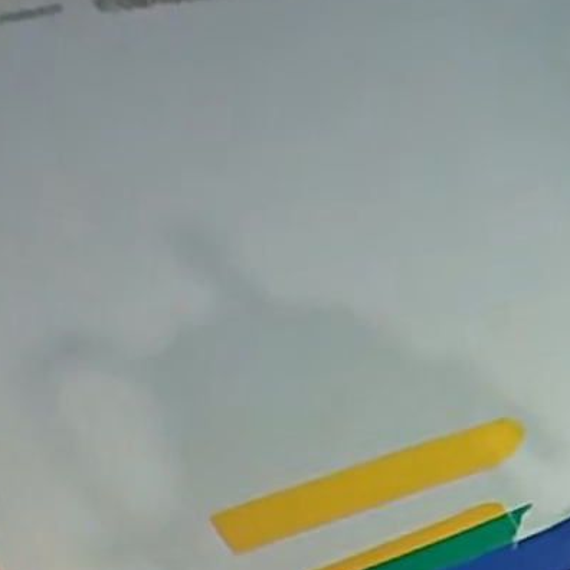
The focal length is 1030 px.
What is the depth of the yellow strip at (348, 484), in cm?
33.7
